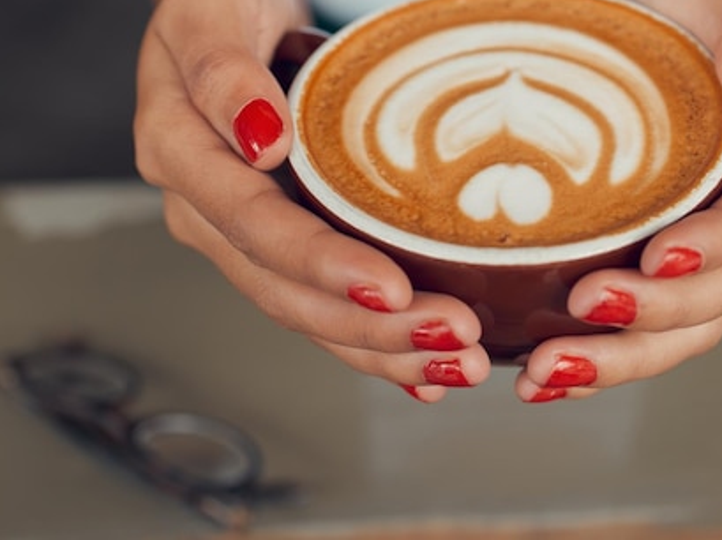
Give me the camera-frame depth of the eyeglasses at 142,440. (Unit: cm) About 81.2 centimeters.
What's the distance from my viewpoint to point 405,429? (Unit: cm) About 83.3 centimeters.
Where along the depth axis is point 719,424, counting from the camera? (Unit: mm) About 834 millimeters.
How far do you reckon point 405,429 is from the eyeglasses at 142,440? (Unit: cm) About 11.6 centimeters.
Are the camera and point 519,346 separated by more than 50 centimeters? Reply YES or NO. YES.
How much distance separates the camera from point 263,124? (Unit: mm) About 652 millimeters.
